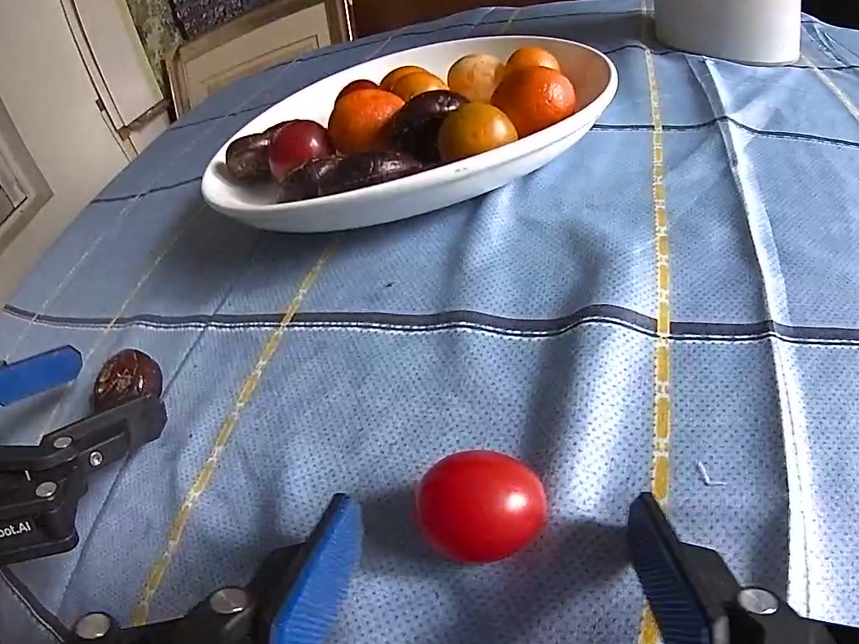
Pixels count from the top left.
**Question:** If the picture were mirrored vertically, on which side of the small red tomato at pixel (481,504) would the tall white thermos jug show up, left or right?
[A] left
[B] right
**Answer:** B

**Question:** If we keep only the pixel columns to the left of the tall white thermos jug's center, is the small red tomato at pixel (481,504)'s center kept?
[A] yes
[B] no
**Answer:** A

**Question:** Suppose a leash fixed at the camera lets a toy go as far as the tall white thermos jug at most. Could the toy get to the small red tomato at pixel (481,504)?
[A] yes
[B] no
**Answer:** A

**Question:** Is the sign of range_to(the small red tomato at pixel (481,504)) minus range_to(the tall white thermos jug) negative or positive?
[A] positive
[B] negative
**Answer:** B

